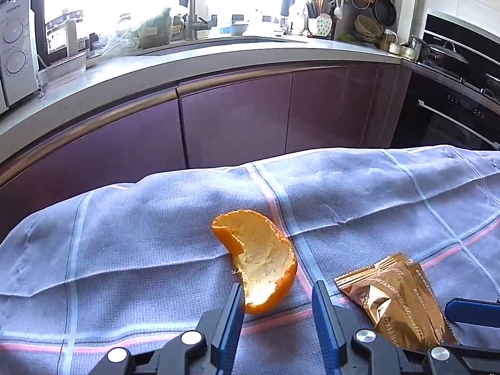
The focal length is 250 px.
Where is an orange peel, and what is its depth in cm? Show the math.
Pixel: (260, 262)
Opposite edges: (235, 267), (291, 244)
Apparent span = √((291 - 235)² + (267 - 244)²) = 61 px
Physical span ≈ 3.9 cm
Distance from the camera = focal length × physical span / apparent span = 250 × 3.9 / 61 = 16.0 cm
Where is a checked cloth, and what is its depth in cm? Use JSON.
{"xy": [110, 247], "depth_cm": 15.0}
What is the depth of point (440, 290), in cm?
16.7
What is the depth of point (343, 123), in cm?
98.8
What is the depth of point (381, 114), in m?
1.282
